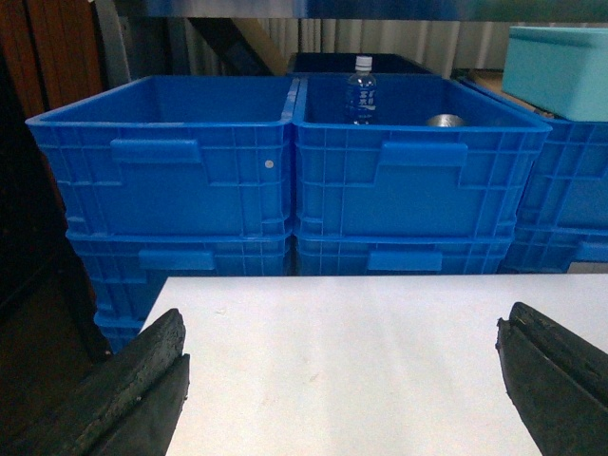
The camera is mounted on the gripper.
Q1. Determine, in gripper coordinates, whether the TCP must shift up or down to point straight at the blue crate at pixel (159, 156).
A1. down

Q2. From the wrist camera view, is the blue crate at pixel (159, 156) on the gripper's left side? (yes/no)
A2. yes

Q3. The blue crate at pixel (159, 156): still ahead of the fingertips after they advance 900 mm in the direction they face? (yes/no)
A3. no

